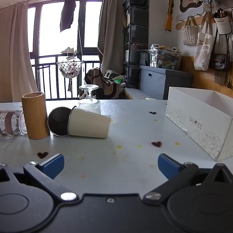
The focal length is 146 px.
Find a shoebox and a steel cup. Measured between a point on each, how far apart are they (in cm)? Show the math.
Shoebox: pixel (214, 120), depth ~ 28.5 cm
Steel cup: pixel (59, 121), depth ~ 36.2 cm
Difference across the image ~ 37.9 cm
Depth difference = 36.2 - 28.5 = 7.7 cm
Straight-line distance = sqrt(difference across the image**2 + depth difference**2) = sqrt(37.9**2 + 7.7**2) = 38.7 cm
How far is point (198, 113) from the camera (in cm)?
34.8
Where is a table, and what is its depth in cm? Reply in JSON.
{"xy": [128, 155], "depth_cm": 31.2}
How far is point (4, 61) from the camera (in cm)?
195.6
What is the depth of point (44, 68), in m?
2.323
